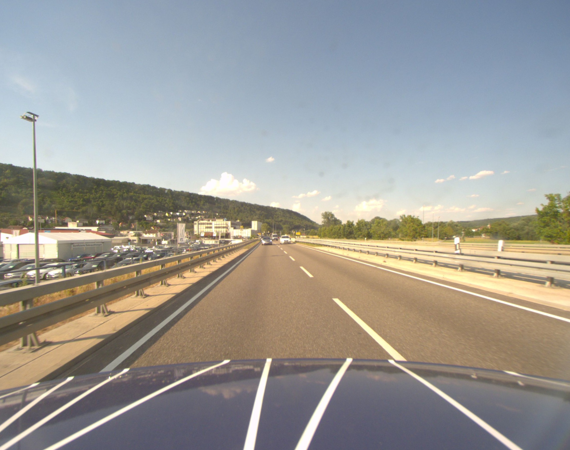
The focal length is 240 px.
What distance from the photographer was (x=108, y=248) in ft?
156

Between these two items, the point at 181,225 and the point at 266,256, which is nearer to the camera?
the point at 266,256

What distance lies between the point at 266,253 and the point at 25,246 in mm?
44523

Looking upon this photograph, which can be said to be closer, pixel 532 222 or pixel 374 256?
pixel 374 256

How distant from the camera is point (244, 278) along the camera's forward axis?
9.38 metres

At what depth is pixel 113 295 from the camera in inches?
164

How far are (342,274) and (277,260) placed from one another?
6.06 meters

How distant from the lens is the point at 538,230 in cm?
3059

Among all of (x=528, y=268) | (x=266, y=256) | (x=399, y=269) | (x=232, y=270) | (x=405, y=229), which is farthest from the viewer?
(x=405, y=229)

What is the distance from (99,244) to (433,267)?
5586cm

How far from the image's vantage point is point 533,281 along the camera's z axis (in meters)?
7.05

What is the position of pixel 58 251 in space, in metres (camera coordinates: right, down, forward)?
(-37.76, 4.36, 36.91)

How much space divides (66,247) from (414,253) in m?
51.3

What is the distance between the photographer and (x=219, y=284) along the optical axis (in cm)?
817

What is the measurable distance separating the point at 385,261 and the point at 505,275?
4471 millimetres

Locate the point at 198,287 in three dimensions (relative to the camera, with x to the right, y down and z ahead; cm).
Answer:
(-290, 208, 762)

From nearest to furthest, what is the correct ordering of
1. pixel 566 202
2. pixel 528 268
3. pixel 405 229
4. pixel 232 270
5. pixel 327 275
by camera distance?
pixel 528 268
pixel 327 275
pixel 232 270
pixel 566 202
pixel 405 229

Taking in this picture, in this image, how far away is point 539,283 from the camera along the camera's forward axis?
6.86 metres

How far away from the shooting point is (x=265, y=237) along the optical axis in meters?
41.5

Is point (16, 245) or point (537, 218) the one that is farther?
point (16, 245)

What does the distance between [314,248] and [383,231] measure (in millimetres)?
54776

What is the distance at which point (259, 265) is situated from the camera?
13458 millimetres

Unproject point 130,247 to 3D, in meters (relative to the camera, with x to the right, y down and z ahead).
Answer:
(-51.26, 7.24, 74.98)
